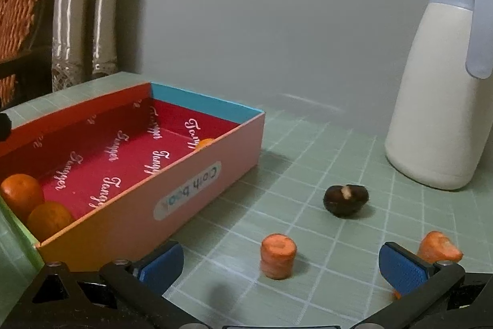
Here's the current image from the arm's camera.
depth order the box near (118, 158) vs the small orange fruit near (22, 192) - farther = box
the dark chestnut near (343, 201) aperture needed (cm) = 3
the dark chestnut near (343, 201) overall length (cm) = 4
